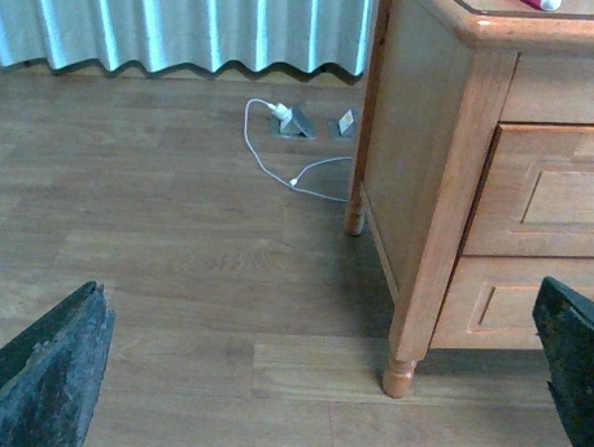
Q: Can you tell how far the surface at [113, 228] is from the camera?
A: That's 1.00 m.
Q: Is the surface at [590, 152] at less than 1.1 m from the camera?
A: Yes.
